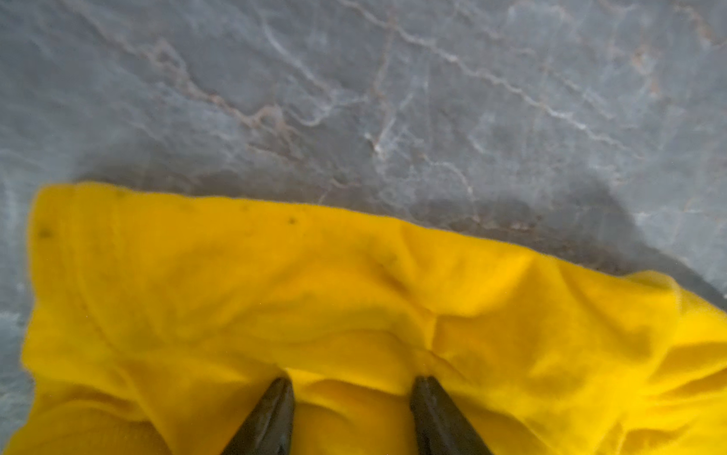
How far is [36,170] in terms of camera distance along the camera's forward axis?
0.061m

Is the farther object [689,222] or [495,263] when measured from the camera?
[689,222]

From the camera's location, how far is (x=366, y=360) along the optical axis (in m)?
0.084

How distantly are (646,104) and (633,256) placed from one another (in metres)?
0.054

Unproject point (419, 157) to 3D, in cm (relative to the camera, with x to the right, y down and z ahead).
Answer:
(1.5, -1.8, 8.0)

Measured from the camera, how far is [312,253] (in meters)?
0.079

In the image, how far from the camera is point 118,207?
0.220 feet

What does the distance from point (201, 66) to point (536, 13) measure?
0.082m

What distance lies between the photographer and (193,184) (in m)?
0.069

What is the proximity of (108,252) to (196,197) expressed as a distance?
0.078 ft

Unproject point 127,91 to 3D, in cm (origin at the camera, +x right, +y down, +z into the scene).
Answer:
(-5.0, -2.7, 6.0)

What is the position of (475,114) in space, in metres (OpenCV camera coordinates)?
(0.030, -0.029, 0.080)

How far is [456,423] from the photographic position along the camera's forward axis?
73mm

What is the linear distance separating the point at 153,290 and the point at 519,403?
10.9 centimetres

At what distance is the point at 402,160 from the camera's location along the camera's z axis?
3.12 inches

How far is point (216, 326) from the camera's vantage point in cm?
7.6

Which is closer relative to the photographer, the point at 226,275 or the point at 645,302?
the point at 226,275

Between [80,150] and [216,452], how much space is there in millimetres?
77

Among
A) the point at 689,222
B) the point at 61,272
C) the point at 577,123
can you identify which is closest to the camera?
the point at 61,272

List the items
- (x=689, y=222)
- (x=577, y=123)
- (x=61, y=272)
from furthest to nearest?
(x=689, y=222)
(x=577, y=123)
(x=61, y=272)

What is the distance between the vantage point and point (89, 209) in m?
0.066

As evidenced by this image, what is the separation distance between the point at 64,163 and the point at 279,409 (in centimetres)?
7.5

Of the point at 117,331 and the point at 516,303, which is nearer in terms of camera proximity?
the point at 117,331
